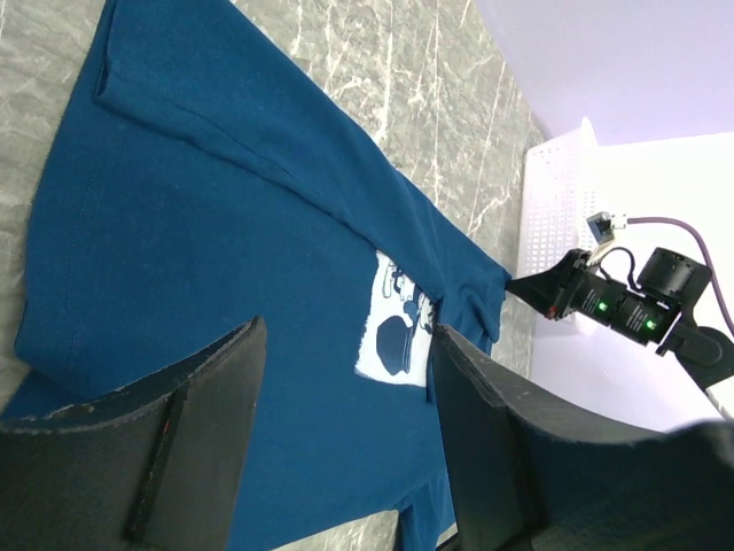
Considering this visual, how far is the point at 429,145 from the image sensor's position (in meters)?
0.501

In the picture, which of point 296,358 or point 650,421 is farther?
point 650,421

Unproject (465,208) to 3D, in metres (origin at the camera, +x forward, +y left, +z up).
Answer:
(0.588, -0.131, 0.092)

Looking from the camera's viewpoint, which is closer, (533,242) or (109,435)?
(109,435)

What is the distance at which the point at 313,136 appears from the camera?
0.330m

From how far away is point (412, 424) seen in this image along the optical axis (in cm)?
47.6

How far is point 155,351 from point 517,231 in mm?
675

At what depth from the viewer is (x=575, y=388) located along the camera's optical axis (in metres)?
0.896

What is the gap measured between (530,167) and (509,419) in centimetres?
79.3

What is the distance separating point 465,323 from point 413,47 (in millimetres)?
327

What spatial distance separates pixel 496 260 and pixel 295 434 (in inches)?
18.54

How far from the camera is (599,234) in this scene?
594 millimetres

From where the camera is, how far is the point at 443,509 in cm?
52.1

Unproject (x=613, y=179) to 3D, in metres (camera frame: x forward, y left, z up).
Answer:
(0.926, -0.515, 0.205)

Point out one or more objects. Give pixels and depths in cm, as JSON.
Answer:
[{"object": "t-shirt", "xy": [229, 230], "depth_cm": 27.8}]

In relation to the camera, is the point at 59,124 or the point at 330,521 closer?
the point at 59,124

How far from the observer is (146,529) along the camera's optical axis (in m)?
0.073

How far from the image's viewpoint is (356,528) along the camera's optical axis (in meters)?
0.407
